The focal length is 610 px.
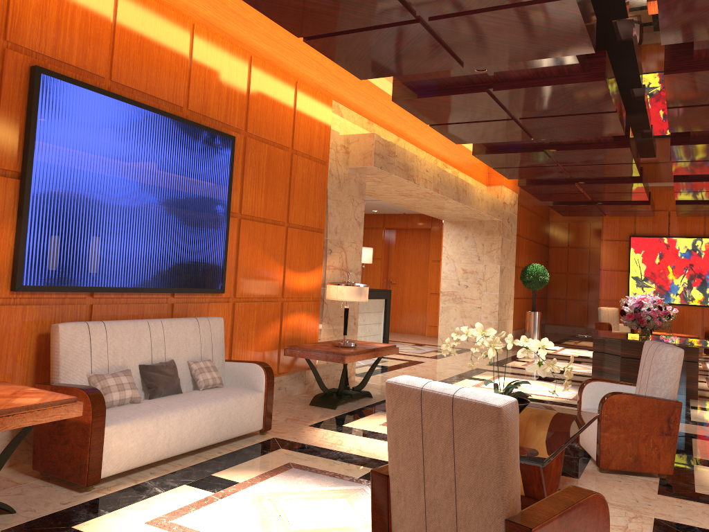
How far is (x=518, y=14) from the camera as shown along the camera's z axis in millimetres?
4394

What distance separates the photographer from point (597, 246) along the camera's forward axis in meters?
18.6

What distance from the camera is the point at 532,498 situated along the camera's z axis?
11.7ft

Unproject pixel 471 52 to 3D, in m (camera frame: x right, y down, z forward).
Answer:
(0.98, -1.59, 5.15)

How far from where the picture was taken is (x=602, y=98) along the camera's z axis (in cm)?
616

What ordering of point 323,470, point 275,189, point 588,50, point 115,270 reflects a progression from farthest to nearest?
point 275,189, point 588,50, point 115,270, point 323,470

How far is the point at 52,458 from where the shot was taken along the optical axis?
3.70 meters

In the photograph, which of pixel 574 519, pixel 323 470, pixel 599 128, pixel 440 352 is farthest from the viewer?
pixel 440 352

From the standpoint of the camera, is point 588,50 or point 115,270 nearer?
point 115,270

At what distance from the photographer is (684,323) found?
1540 centimetres

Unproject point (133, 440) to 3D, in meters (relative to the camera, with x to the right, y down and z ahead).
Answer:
(-1.38, 1.24, 3.84)

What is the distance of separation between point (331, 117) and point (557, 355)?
26.1ft

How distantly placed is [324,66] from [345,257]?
7.69 feet

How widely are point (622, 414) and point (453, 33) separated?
3147 mm

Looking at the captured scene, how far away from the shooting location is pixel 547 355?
1257 cm

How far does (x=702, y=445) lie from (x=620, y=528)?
2682 mm

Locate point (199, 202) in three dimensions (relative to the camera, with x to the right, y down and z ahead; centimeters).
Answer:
(-134, -33, 529)

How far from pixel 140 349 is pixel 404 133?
5.89 metres

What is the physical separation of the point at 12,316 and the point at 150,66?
2166 millimetres

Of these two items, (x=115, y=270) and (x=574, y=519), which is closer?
(x=574, y=519)

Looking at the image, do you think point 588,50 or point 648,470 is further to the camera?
point 588,50

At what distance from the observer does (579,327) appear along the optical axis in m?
18.7

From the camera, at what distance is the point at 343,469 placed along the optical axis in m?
4.29
